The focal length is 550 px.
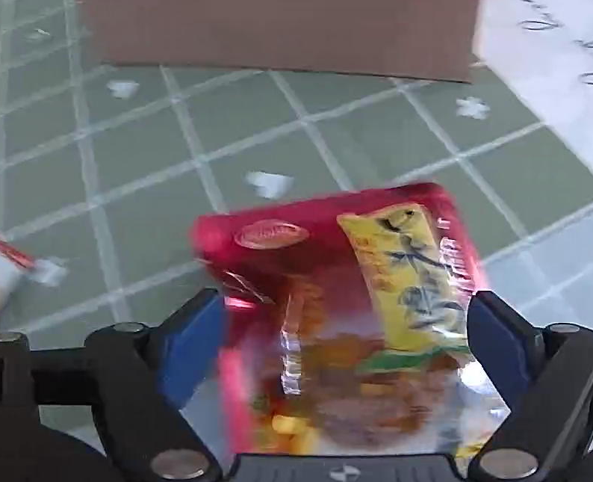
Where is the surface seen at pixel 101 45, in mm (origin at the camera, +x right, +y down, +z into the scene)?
(-109, -104, 281)

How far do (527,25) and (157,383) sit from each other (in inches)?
11.36

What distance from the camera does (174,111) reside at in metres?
0.263

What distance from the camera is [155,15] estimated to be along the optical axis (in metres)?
0.256

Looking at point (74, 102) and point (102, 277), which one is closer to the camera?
point (102, 277)

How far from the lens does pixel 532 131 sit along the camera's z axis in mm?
235

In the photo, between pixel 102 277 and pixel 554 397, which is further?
pixel 102 277

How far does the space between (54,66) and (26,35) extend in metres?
0.058

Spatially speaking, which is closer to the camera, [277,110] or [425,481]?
[425,481]

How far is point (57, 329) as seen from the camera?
201 millimetres

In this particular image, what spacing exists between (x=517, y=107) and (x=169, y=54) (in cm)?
17.9

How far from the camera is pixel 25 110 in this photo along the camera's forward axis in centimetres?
28.0

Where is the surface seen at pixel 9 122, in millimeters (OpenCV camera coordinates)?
(-161, -61, 276)

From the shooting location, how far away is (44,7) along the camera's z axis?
0.347m

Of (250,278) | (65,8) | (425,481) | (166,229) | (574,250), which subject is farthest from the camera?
(65,8)

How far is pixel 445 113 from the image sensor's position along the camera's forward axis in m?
0.245

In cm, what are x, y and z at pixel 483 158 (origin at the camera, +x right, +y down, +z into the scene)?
(8.0, -3.4, 22.8)

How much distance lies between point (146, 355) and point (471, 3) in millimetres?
201

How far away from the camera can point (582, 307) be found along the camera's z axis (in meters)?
0.184

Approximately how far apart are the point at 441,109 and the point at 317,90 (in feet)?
0.197

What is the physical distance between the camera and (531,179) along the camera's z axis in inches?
8.63

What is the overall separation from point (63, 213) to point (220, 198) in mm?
73

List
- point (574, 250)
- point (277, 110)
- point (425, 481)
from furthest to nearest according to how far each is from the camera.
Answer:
1. point (277, 110)
2. point (574, 250)
3. point (425, 481)
